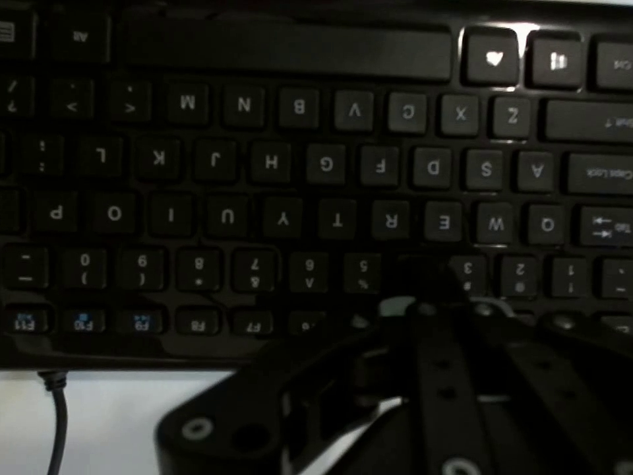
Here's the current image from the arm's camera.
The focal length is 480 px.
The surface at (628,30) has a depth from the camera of 17.4 centimeters.
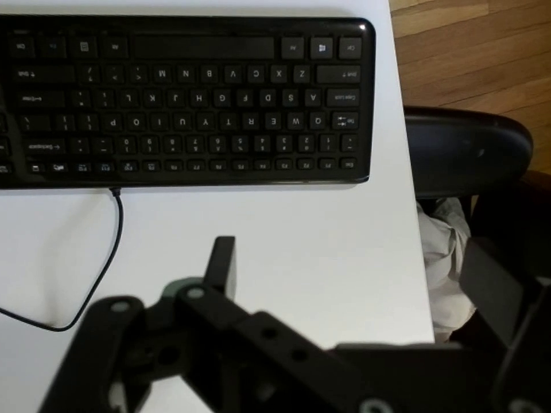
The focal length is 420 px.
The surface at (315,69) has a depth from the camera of 35.0 centimeters.
